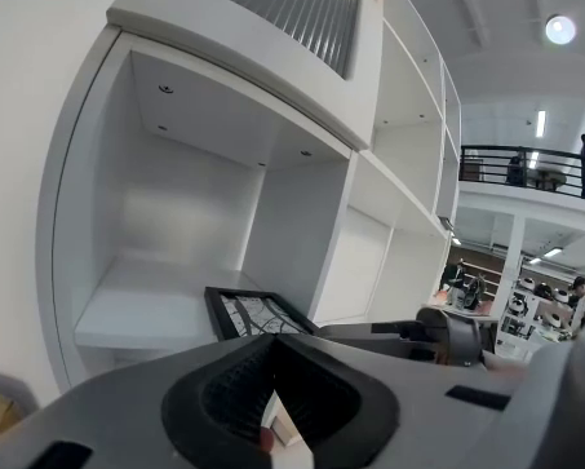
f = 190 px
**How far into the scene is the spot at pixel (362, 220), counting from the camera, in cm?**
72.6 centimetres

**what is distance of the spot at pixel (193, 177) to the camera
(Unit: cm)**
35.3 centimetres

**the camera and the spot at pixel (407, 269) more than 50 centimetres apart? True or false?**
true

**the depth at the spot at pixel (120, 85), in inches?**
4.1 inches

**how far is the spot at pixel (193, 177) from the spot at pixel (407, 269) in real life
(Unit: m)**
0.880 metres

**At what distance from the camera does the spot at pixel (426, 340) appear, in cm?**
16.0 centimetres

